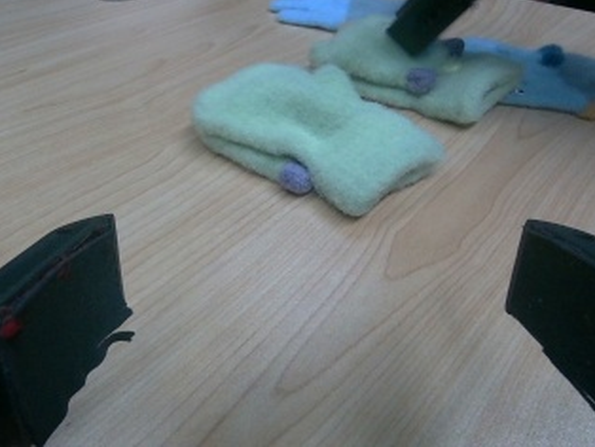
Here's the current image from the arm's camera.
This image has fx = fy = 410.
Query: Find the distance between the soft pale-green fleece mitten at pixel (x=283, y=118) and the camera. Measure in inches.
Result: 7.7
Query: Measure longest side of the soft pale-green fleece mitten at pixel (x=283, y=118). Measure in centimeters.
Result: 10.7
